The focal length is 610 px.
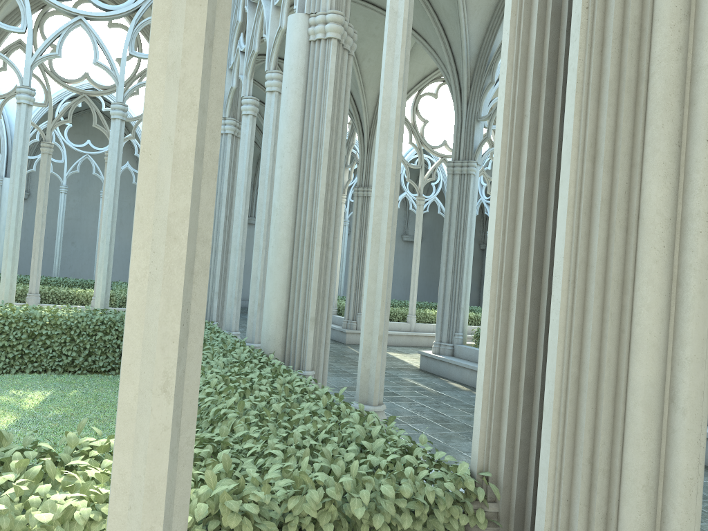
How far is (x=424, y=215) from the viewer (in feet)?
103

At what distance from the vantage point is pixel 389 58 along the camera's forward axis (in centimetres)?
428

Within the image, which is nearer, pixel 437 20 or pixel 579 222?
pixel 579 222

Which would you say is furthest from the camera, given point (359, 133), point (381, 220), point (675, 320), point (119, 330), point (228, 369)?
point (359, 133)

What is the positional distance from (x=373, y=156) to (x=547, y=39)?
44.5ft

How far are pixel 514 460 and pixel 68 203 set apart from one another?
2567cm

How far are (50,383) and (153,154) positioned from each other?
276 inches

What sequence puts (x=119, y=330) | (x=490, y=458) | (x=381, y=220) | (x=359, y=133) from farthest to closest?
(x=359, y=133) > (x=119, y=330) > (x=381, y=220) > (x=490, y=458)

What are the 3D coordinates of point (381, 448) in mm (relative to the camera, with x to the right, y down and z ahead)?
(124, 828, 2775)

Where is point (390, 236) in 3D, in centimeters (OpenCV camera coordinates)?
(25, -20, 423)

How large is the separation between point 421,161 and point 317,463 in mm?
14963

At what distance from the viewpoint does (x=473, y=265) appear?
32.5 m

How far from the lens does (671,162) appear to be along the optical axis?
2.05 m

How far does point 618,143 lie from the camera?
6.91ft

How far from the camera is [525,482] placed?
8.07ft

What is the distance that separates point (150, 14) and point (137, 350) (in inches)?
538

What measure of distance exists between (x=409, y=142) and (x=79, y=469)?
15186 millimetres

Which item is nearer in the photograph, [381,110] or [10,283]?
[381,110]

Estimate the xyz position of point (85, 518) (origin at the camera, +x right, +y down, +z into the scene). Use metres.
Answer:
(-0.80, 0.75, 1.82)

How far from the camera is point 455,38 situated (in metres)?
11.5

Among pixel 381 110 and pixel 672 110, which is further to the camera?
pixel 381 110

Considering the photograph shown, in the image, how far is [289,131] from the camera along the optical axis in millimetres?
5646

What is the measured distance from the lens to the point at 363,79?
15.3 metres
